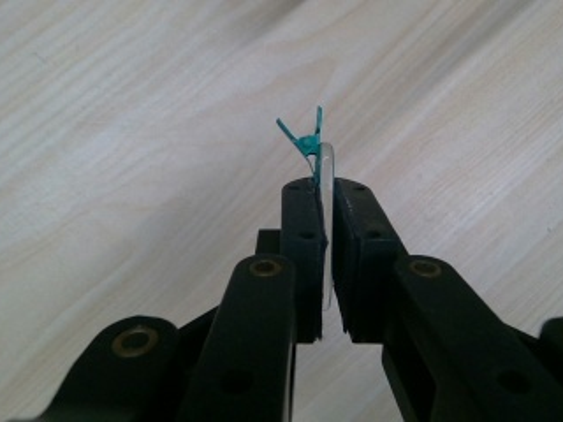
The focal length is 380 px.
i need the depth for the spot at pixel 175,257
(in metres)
0.174 m
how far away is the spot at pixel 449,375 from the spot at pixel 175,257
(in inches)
5.5 in
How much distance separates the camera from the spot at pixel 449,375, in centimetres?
5.3 cm
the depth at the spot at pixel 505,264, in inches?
7.1 in
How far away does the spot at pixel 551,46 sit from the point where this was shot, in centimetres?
18.4 cm
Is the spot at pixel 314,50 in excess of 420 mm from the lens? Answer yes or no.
no
